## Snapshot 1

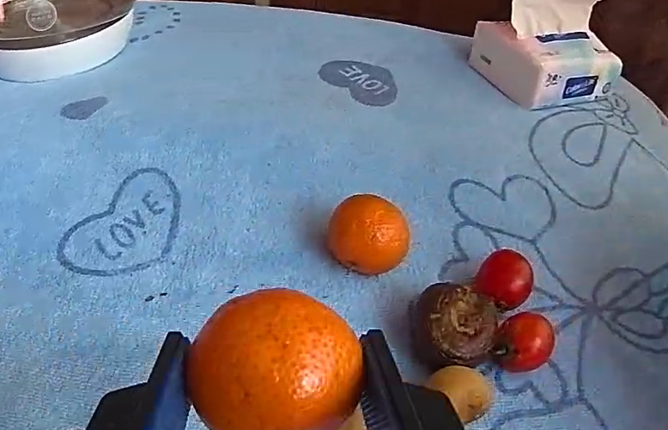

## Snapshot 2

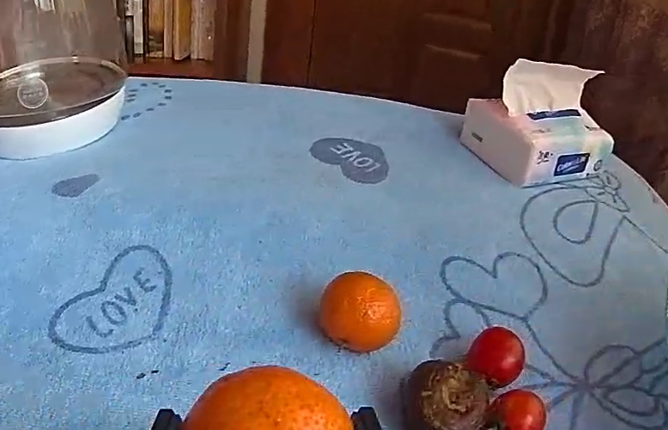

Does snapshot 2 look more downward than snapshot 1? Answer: No.
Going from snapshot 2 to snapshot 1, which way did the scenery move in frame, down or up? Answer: Up.
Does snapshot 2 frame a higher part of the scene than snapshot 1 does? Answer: Yes.
